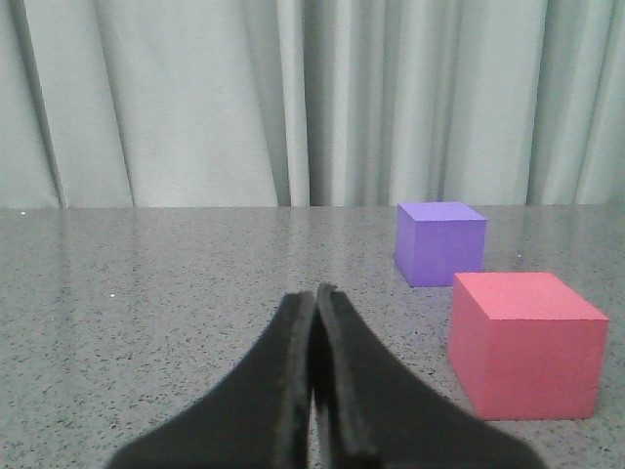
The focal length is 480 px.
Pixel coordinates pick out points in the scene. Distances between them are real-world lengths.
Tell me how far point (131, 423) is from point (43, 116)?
0.512 meters

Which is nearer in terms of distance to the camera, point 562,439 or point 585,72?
point 562,439

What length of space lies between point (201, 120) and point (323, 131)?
0.163 metres

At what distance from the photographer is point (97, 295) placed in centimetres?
39.4

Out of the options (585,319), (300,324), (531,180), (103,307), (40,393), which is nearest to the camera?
(300,324)

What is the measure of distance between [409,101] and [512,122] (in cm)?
14.3

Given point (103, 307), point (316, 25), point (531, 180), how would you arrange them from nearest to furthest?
point (103, 307) → point (316, 25) → point (531, 180)

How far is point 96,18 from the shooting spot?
588mm

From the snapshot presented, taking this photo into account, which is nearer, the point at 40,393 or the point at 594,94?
the point at 40,393

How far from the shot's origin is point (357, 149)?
660 millimetres

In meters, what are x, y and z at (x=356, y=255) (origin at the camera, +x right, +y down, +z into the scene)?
(0.044, 0.043, 0.483)

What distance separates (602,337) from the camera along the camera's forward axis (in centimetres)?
23.9

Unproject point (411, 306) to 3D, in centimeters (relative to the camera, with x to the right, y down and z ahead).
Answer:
(7.7, 7.3, 37.5)

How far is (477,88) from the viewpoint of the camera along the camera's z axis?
0.645 m

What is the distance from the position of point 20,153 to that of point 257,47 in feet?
1.104

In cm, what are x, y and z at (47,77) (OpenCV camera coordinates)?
(-32.7, -16.6, 59.4)

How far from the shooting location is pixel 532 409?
0.250m

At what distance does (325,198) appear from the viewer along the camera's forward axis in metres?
0.682

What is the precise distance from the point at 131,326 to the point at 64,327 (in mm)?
47

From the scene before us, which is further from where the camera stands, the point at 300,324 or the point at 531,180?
the point at 531,180

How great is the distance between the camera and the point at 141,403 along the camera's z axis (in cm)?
26.4

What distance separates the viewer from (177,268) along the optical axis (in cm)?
45.2

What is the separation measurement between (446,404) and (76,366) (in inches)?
11.49
